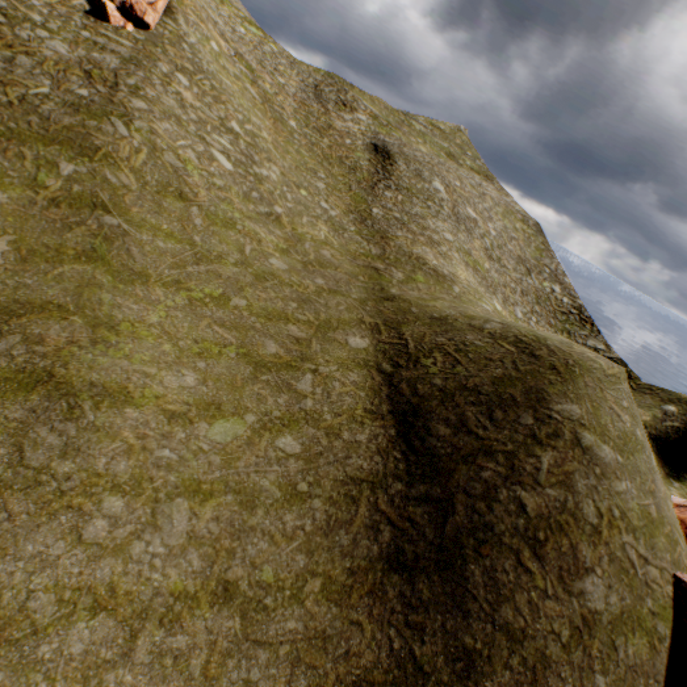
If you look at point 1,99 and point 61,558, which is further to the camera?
point 1,99

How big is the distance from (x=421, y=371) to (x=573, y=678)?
41.8ft

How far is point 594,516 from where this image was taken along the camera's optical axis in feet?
51.7

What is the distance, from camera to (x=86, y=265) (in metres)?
17.8

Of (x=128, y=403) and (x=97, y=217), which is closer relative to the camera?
(x=128, y=403)

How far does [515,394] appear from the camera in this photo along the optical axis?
18.3 m

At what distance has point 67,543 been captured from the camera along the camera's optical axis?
12093mm

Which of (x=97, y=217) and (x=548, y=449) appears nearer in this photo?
(x=548, y=449)

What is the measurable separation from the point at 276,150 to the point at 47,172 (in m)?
17.6

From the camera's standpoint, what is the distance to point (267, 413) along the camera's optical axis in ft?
56.8

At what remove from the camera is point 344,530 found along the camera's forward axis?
15.0 metres

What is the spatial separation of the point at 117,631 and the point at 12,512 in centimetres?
440

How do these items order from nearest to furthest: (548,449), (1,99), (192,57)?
(548,449) < (1,99) < (192,57)

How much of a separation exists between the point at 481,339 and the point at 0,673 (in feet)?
68.3

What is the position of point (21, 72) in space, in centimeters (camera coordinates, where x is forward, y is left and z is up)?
(2257, 1590, 1340)

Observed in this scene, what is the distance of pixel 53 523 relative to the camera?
1222cm

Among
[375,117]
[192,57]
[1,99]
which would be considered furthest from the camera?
[375,117]

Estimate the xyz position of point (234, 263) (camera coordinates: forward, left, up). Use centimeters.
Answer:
(2247, 558, 413)

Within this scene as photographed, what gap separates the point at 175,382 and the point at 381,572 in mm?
10264

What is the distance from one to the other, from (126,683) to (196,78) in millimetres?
33240

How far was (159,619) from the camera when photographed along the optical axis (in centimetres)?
1201

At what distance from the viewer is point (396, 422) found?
18.1 metres

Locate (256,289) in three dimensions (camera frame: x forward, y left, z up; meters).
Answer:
(21.98, 4.35, 2.72)
